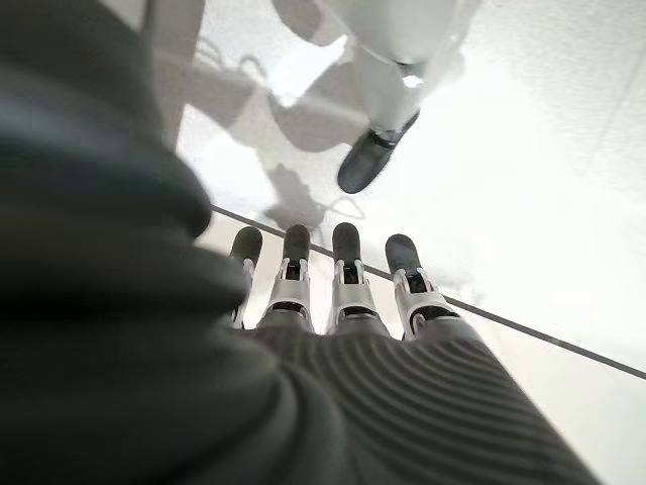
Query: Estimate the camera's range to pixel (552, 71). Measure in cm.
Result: It's about 47.5 centimetres away.
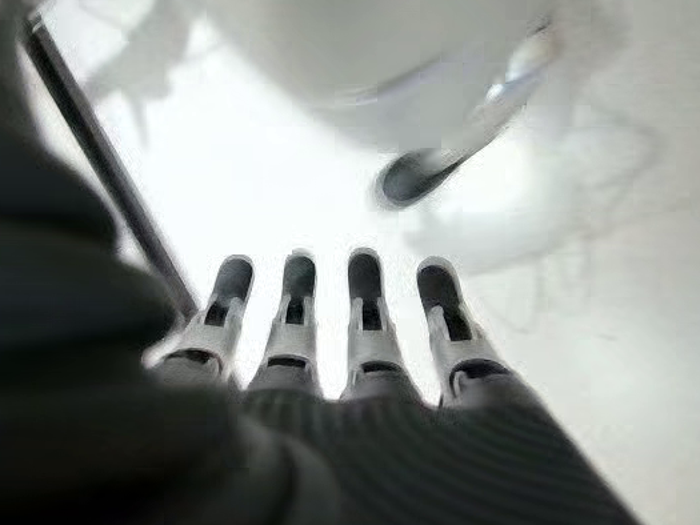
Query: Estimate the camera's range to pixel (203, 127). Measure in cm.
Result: It's about 65.9 centimetres away.
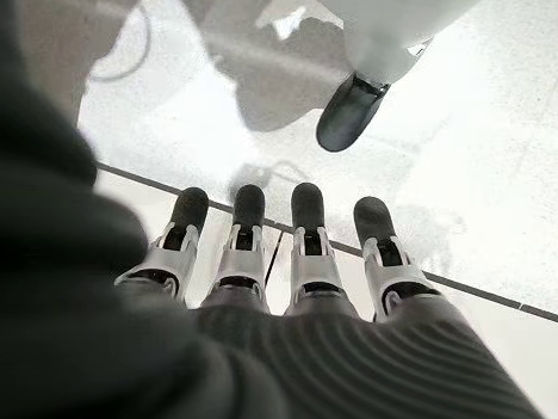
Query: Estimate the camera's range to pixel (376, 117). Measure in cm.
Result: It's about 54.9 centimetres away.
